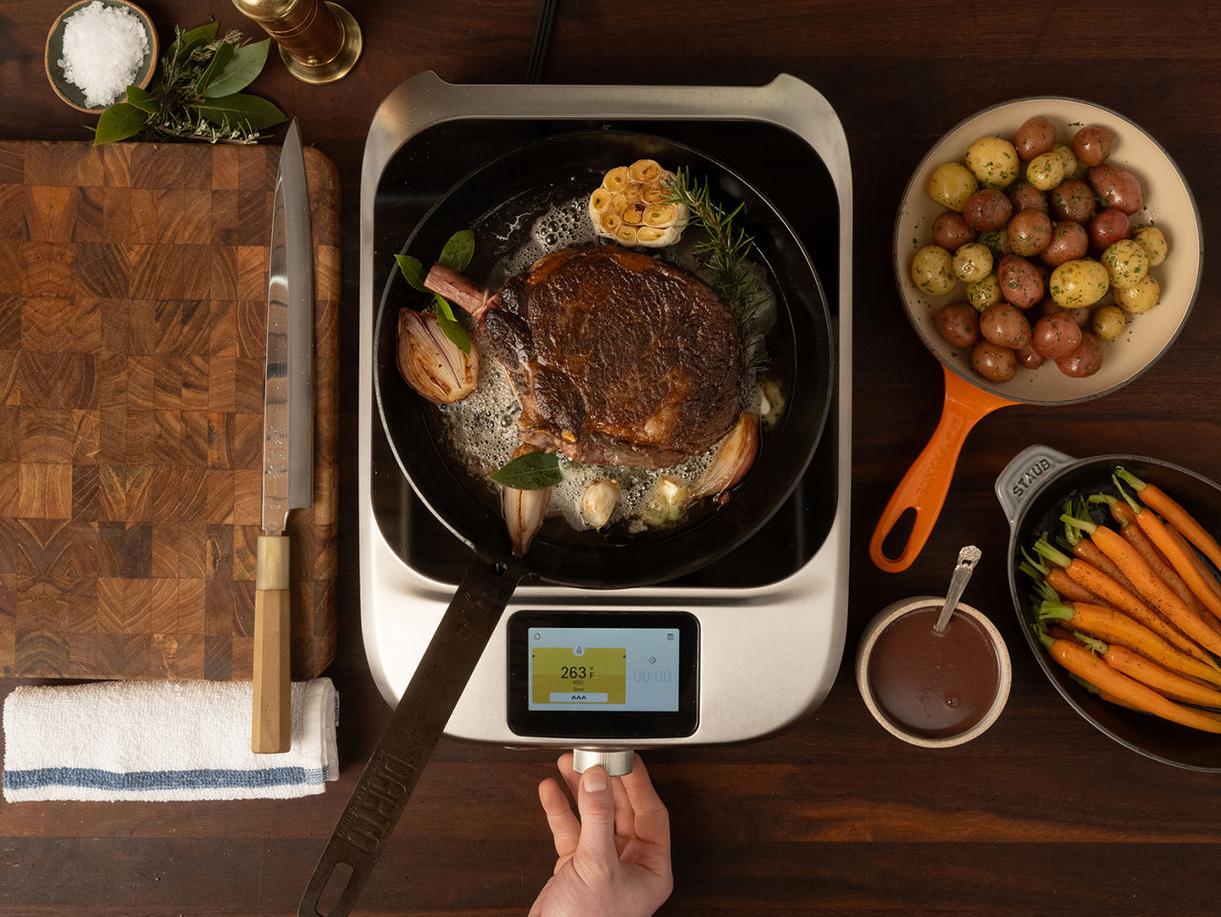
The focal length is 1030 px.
distance camera to the spot at [983, 52]: 78.7 cm.
the rosemary sprig at [719, 244] camera range: 66.3 cm.
depth to the japanese chef knife: 72.8 cm.
the orange enameled saucepan depth estimate: 74.8 cm.
camera-to-spot at [216, 385] distance: 75.3 cm.
the baby carrot at [1122, 599] z distance from camera: 75.5 cm.
